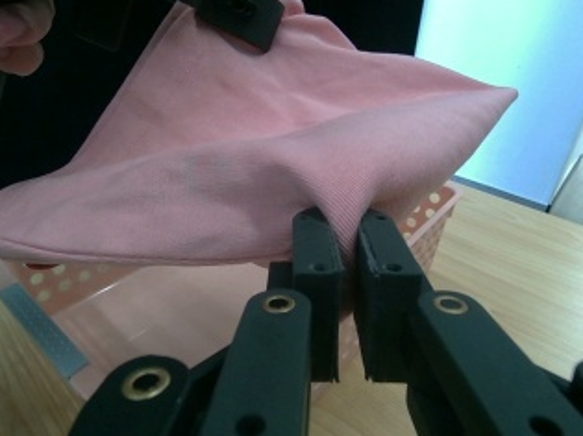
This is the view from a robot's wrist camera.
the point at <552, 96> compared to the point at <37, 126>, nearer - The point at <37, 126>.
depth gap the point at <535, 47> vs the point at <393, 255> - 1295 mm.
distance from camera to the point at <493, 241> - 411 mm.
